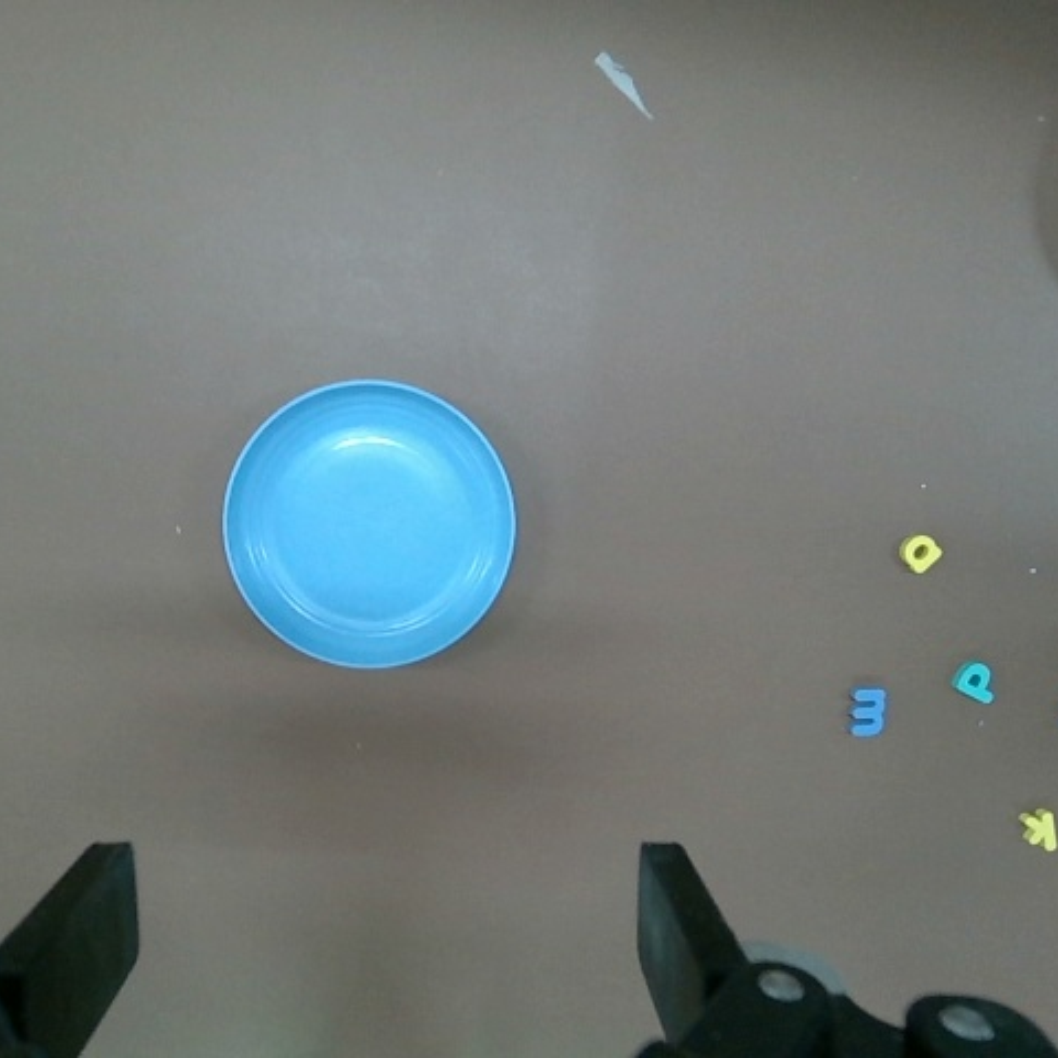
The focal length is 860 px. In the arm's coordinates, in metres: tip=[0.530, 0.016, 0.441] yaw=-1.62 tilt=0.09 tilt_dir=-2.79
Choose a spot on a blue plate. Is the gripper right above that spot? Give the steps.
Blue plate: pixel (371, 505)
Where the gripper would land: (405, 519)
Gap right in the image ≈ -0.023 m
Gap up in the image ≈ 0.010 m
Image right, in the arm's axes = (cos(yaw), sin(yaw)) = (cos(-1.62), sin(-1.62)) = (-0.049, -0.999)
Image up, in the arm's axes = (-sin(yaw), cos(yaw)) = (0.999, -0.049)
Move = gap right · image right + gap up · image up = -0.023 · (-0.049, -0.999) + 0.010 · (0.999, -0.049) = (0.011, 0.022) m
Target = tip + move = (0.530, 0.016) + (0.011, 0.022) = (0.541, 0.038) m
Length of the move = √(0.011² + 0.022²) = 0.025 m
Lined up (within 0.02 m)? 0.025 ≥ 0.02, so no
